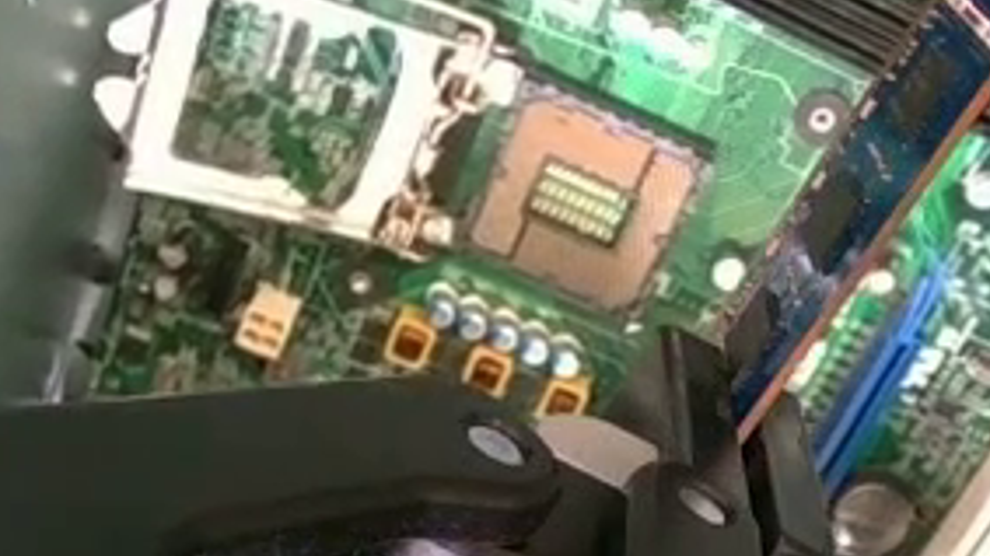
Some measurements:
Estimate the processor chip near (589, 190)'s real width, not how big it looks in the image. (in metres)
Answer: Side to side, the width of the processor chip near (589, 190) is about 0.040 m.
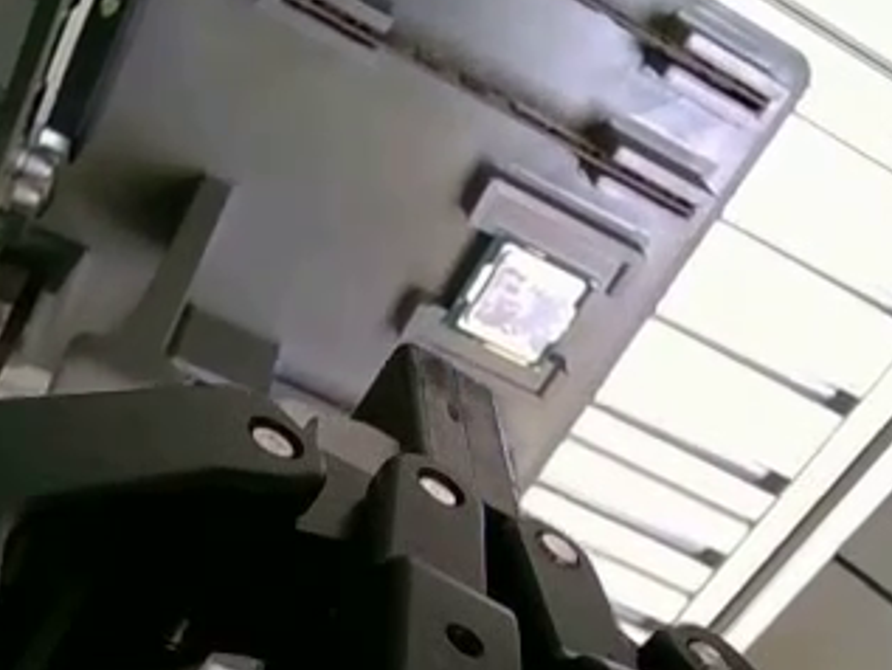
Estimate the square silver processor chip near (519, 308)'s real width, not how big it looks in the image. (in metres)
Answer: Side to side, the width of the square silver processor chip near (519, 308) is about 0.036 m.
